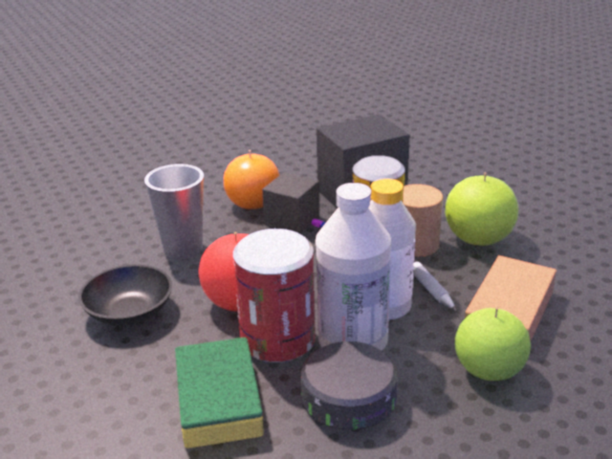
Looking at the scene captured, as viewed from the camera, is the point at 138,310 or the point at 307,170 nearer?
the point at 138,310

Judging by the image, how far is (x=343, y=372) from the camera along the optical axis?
688 millimetres

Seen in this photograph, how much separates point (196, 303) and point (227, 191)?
0.200m

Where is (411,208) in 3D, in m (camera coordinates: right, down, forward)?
(0.118, -0.023, 0.877)

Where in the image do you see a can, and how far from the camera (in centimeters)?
(275,295), 70.9 centimeters

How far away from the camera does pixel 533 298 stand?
2.565 feet

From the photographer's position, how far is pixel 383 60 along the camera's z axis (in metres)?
1.497

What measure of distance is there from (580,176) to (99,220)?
0.642 m

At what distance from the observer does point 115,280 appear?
854 millimetres

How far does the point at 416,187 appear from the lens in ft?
2.992

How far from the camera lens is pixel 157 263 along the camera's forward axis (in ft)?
2.988

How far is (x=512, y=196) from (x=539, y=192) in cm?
15.7

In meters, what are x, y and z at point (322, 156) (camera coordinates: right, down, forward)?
(0.021, -0.094, 1.009)

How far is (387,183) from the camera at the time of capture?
766 millimetres

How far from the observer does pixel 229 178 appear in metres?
0.983

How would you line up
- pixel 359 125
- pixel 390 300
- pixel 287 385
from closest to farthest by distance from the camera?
pixel 287 385, pixel 390 300, pixel 359 125

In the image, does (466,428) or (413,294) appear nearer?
(466,428)

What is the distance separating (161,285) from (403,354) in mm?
270

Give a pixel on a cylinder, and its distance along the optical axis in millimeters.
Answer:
(425,216), 880 millimeters
